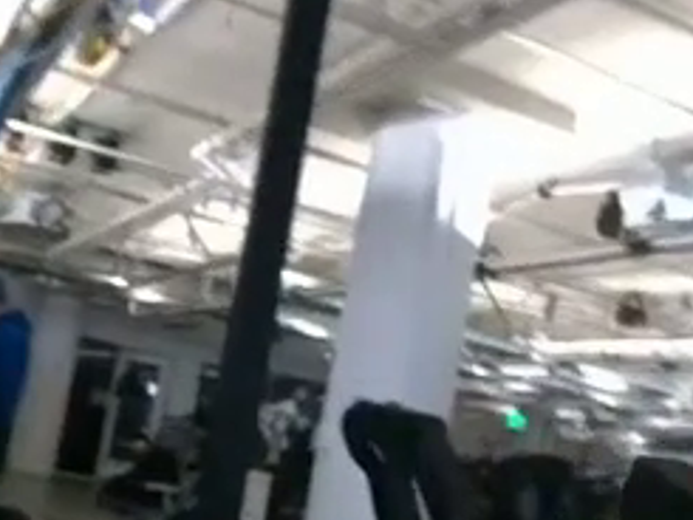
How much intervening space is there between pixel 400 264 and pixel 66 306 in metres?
1.86

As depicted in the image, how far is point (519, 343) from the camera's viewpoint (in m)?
5.05

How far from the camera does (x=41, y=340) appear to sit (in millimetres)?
4322

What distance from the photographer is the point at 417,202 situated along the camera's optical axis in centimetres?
360.3

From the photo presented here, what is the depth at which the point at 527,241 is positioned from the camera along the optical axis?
511.8 centimetres

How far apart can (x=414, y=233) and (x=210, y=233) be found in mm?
1660

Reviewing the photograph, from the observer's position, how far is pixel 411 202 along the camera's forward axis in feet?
11.85

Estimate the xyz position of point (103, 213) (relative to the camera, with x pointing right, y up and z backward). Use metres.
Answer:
(-1.274, 0.243, -4.694)

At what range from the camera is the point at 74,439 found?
4.22 metres

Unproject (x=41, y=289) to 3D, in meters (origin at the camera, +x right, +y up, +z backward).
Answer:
(-1.528, -0.146, -4.427)

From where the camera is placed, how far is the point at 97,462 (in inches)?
166.28

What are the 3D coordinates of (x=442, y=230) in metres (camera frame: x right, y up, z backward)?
(0.350, 0.106, -3.581)

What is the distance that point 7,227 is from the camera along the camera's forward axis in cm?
446.2

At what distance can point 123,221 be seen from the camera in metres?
4.73
